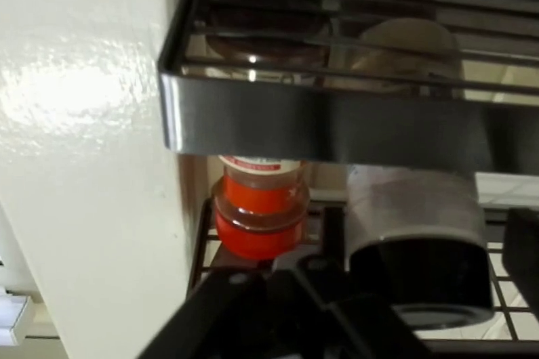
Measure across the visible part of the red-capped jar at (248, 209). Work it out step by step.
Actual size: about 4.1 cm
Opposite edges: (214, 207), (306, 213)
Apparent size = sqrt((306 - 214)^2 + (213 - 207)^2) = 92 px
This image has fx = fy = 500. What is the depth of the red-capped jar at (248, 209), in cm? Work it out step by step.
Distance from the camera = focal length * actual size / apparent size = 500 * 4.1 / 92 = 22.3 cm
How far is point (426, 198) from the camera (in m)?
0.145
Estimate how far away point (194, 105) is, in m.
0.126
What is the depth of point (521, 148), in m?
0.145
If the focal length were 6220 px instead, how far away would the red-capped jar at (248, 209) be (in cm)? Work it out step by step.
Distance from the camera = focal length * actual size / apparent size = 6220 * 4.1 / 92 = 277.2 cm
